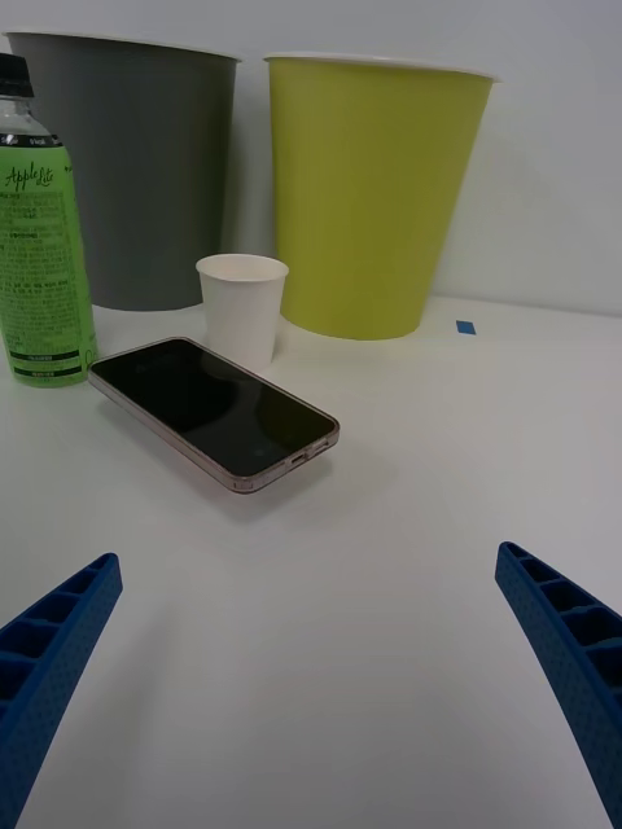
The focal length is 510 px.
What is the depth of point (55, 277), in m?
0.339
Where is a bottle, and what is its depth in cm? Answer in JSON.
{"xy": [40, 248], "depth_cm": 32.5}
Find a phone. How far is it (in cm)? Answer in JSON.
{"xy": [213, 407], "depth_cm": 30.1}
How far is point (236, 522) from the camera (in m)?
0.276
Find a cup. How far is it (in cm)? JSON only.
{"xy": [241, 305], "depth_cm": 38.3}
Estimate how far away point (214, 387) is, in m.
0.321
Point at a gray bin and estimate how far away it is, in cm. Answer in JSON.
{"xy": [143, 169], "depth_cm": 44.6}
